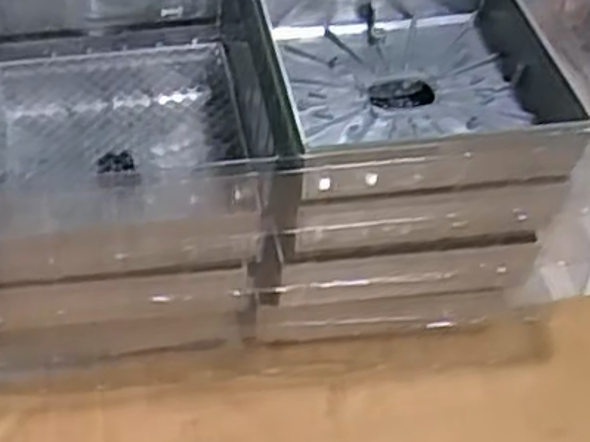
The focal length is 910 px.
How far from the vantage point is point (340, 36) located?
52.7 centimetres

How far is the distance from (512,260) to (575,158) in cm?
6.3

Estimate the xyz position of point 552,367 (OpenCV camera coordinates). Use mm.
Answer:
(137, 79, 521)

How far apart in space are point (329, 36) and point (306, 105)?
0.225 ft

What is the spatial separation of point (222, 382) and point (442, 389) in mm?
117

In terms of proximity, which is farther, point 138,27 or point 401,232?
point 138,27

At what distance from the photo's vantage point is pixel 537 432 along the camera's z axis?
19.41 inches

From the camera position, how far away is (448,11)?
21.22 inches

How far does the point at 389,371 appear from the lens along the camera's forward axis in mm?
508

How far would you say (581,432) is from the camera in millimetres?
499

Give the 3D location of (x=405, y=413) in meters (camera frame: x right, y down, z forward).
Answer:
(0.057, 0.100, 0.492)

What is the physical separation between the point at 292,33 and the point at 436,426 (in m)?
0.23

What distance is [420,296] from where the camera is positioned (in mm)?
497

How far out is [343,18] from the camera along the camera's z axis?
1.738ft

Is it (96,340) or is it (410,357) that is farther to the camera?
(410,357)

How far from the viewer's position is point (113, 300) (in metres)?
0.45

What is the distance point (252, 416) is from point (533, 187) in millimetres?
182

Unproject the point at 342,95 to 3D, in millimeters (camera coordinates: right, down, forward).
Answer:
(24, -66, 483)

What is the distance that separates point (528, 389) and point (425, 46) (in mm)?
194

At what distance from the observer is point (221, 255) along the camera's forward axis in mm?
438
